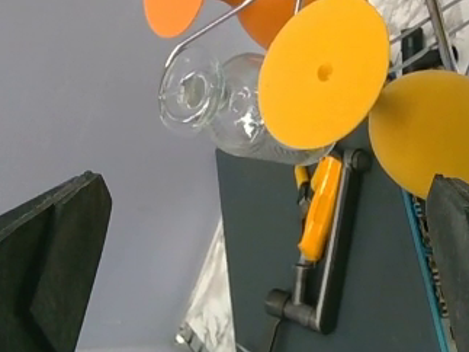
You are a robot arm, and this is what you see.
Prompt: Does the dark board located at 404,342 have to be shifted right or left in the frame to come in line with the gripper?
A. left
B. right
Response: A

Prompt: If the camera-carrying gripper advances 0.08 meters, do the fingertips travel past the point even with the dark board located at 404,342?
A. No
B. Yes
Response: A

